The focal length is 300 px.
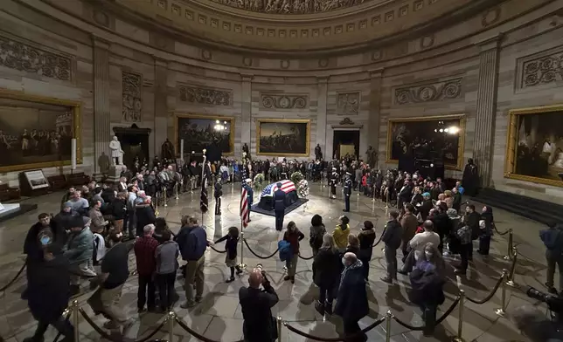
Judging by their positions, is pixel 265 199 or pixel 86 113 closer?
pixel 265 199

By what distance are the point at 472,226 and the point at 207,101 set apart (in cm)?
2019

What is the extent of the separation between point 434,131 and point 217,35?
1722cm

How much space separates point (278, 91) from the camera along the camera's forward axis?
990 inches

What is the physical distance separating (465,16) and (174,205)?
702 inches

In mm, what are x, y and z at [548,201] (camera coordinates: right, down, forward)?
(10776, 1252, 12055)

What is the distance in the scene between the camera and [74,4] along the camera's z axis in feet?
48.0

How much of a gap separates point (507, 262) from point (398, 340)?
5.09 meters

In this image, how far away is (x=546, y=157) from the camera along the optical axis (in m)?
12.3

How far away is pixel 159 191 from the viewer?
45.2 ft

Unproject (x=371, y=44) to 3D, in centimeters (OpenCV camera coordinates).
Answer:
(652, -917, 2153)

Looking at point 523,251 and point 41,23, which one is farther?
point 41,23

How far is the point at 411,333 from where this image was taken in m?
5.08

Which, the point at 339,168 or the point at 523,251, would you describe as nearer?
the point at 523,251

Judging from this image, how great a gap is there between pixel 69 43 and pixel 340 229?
16.1 m

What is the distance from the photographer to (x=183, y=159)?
67.4 feet

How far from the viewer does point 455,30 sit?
55.0 feet

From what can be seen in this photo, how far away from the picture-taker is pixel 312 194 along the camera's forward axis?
1636 centimetres

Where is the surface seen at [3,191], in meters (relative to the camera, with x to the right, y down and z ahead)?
(-10.67, 0.79, 11.45)

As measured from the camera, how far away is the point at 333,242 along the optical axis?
5.44 m

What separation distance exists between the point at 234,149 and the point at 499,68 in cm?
1796

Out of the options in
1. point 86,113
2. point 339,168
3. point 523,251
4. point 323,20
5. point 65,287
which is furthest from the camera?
point 323,20

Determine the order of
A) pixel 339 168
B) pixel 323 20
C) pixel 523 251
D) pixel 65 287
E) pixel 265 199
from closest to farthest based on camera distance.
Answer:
1. pixel 65 287
2. pixel 523 251
3. pixel 265 199
4. pixel 339 168
5. pixel 323 20
